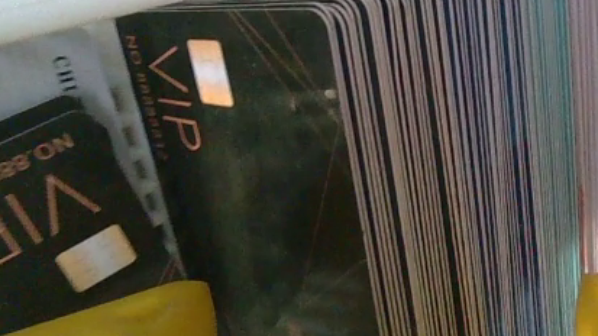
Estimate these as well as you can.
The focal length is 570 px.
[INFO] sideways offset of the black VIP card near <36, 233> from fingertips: Left 2.4 inches
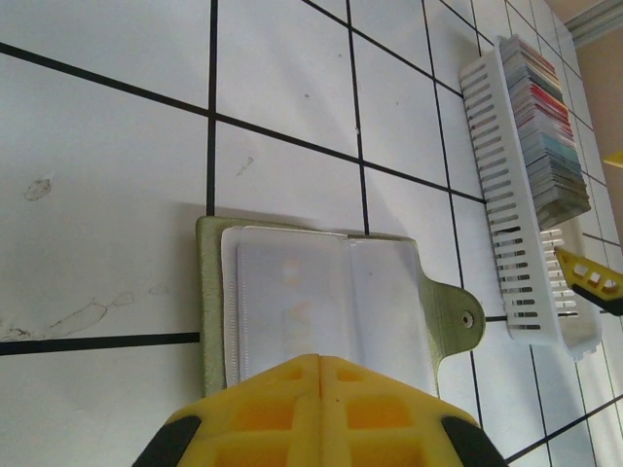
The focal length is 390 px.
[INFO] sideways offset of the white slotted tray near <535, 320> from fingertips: Right 6.7 inches
